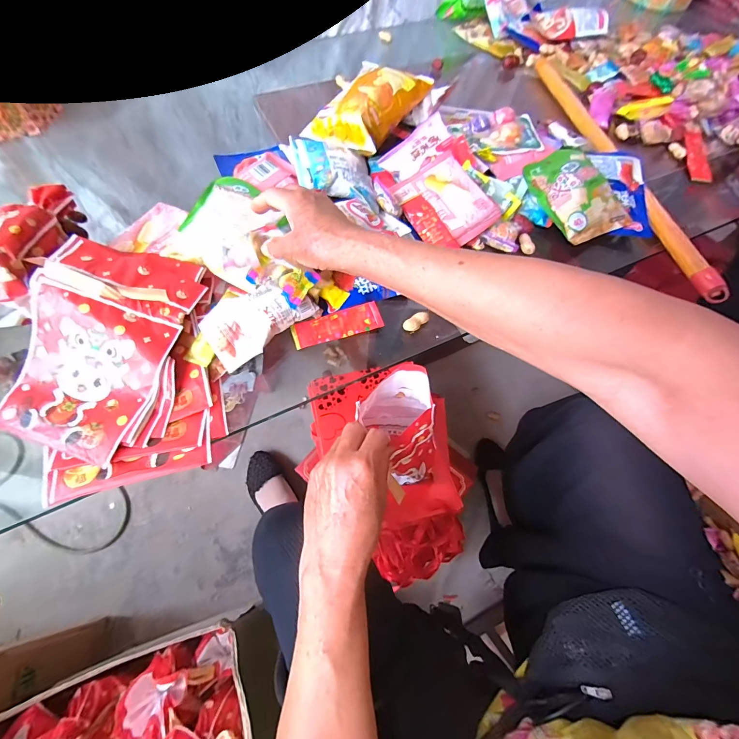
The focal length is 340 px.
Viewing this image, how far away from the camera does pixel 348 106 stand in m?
0.520

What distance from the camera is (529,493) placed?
1.710 feet

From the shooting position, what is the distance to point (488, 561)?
1.912 feet

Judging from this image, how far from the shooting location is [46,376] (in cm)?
36.3

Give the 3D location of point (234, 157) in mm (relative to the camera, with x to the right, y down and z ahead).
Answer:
(-213, -333, 539)

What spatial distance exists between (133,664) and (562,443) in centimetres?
65.0

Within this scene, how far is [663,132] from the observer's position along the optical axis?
2.014ft

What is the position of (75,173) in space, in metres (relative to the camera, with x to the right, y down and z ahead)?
(-0.633, -0.421, 0.736)

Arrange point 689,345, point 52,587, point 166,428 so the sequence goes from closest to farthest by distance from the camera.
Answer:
point 689,345
point 166,428
point 52,587

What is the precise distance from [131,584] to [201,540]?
146 millimetres

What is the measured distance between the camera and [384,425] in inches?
18.81

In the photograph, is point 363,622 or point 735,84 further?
point 735,84

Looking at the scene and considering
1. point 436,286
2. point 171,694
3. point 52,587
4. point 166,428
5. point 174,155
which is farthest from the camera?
point 174,155

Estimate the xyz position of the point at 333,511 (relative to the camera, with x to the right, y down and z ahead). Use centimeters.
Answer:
(-3.0, 11.9, 28.8)

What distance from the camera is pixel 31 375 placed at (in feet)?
1.198

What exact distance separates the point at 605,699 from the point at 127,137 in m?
1.132

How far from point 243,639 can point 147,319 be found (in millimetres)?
401

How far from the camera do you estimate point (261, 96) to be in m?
0.808

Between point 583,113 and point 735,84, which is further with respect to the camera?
point 735,84

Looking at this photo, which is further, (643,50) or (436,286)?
(643,50)

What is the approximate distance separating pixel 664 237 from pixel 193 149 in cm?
95.0

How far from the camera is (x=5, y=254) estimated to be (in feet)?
1.181
